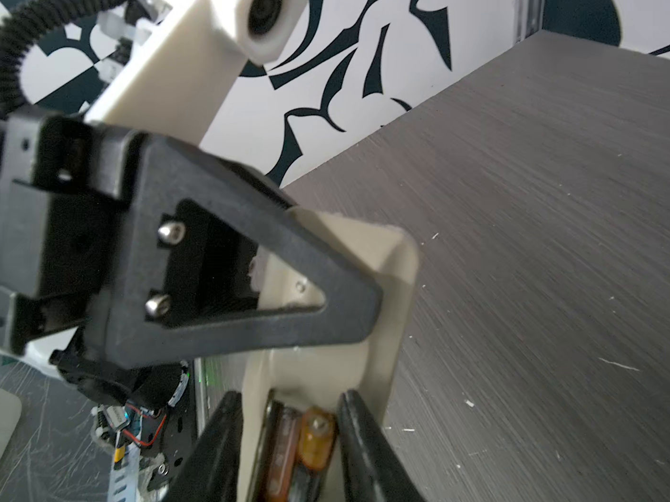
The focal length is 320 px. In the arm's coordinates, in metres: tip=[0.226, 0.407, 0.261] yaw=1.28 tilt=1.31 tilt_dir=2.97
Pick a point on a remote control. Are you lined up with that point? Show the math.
Remote control: at (316, 441)
Going straight down, the gripper lands at: (298, 414)
Error right in the image: about 0.005 m
Error up in the image: about -0.006 m
Image right, in the arm's axes = (cos(yaw), sin(yaw)) = (cos(1.28), sin(1.28)) = (0.287, 0.958)
Image up, in the arm's axes = (-sin(yaw), cos(yaw)) = (-0.958, 0.287)
Move = error right * image right + error up * image up = 0.005 * (0.287, 0.958) + (-0.006) * (-0.958, 0.287) = (0.007, 0.003) m
Goal = tip + move = (0.226, 0.407) + (0.007, 0.003) = (0.233, 0.410) m
Length of the move = sqrt(0.007^2 + 0.003^2) = 0.008 m
Lined up (within 0.02 m)? 0.008 < 0.02, so yes
